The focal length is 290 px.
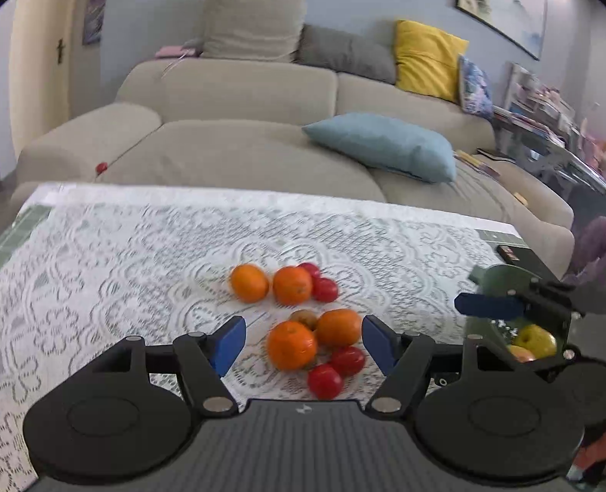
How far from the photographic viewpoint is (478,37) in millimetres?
1111

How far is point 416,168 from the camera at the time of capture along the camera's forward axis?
2.371 ft

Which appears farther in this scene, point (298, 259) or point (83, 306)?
point (298, 259)

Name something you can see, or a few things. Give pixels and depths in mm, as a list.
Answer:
- pear (536, 340): 241 mm

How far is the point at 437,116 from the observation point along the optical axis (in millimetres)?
1221

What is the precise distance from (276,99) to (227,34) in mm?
402

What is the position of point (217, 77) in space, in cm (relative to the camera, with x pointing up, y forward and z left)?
(71.4, 102.8, 36.1)

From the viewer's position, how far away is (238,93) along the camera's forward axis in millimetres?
1061

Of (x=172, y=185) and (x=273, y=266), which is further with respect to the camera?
(x=172, y=185)

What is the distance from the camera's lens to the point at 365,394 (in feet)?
0.784

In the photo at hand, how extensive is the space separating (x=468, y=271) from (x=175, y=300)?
0.451 metres

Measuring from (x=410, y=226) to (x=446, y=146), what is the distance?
463 mm

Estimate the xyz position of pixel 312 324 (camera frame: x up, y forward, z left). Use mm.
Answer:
(-77, 275, -9)

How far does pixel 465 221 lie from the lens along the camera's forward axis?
1.985 ft

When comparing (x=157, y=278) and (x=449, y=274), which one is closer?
(x=157, y=278)

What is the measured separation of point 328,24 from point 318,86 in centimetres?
38.8

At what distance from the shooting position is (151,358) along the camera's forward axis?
0.278 ft

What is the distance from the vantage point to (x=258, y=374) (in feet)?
0.793
